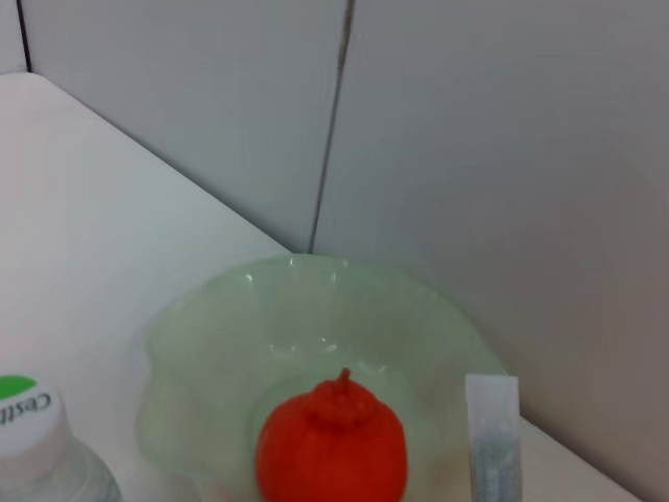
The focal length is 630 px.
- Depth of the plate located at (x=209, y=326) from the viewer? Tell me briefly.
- I'd say 0.401 meters.
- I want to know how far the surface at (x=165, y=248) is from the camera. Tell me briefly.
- Estimated at 0.511 meters.
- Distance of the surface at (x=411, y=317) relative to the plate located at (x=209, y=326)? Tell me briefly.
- I get 0.135 meters.
